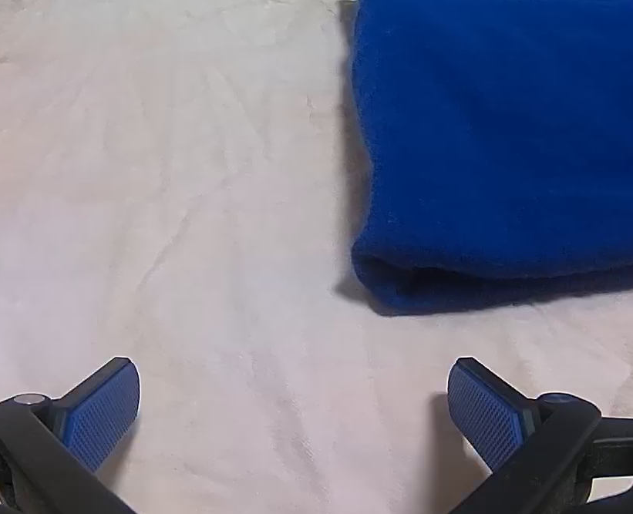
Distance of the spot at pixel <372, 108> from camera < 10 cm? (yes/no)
no
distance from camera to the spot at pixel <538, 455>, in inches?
about 3.1 in
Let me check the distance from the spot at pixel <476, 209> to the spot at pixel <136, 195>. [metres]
about 0.147 m
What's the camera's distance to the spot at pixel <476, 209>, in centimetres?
about 18.7 cm
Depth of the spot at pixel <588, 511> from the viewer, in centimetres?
about 6.4 cm
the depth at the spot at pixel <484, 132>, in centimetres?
about 21.8 cm
